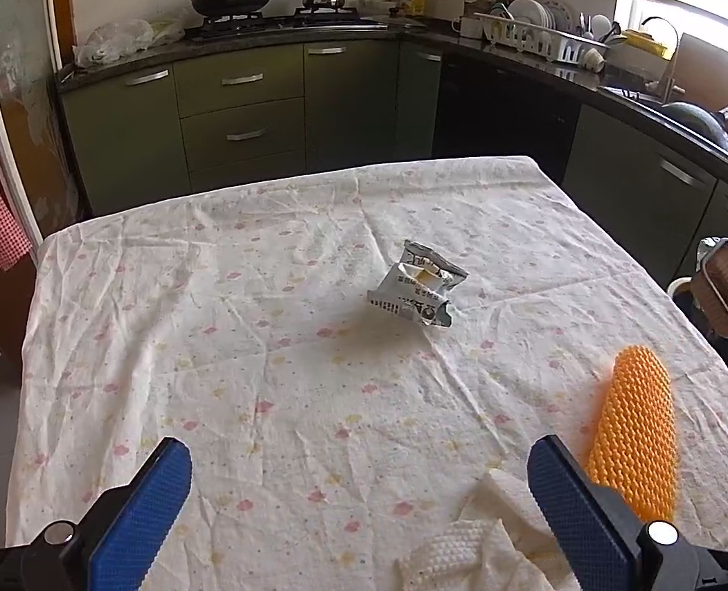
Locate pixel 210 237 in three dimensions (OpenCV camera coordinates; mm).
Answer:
(-151, -59, 399)

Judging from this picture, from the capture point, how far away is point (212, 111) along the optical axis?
133.9cm

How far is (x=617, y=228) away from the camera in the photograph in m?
0.912

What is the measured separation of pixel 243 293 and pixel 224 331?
44 millimetres

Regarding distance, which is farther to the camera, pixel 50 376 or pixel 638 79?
pixel 638 79

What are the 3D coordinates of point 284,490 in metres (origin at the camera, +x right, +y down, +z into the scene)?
(-0.044, 0.108, 0.217)

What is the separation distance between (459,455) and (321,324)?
13.9 centimetres

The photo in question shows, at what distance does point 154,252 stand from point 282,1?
5.746 ft

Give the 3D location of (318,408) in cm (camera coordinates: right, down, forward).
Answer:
(-2.8, 7.1, 26.1)

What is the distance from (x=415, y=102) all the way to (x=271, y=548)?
5.297 feet

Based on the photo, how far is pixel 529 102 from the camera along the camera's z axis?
104.1 cm

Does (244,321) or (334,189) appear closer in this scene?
(244,321)

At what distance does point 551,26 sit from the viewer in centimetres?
123.6

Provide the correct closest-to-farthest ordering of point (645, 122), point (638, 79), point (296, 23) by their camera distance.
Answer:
point (645, 122) < point (638, 79) < point (296, 23)

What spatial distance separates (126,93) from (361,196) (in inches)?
47.20

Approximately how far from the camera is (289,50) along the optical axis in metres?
1.329

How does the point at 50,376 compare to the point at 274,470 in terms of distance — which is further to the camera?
the point at 50,376

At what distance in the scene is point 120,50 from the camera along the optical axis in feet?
3.989

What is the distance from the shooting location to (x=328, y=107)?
152.9 centimetres

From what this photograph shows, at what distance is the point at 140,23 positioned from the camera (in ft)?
4.124

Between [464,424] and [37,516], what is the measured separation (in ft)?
0.923

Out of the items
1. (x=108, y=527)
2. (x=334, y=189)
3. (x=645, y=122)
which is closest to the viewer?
(x=108, y=527)

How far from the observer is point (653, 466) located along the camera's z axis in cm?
19.2
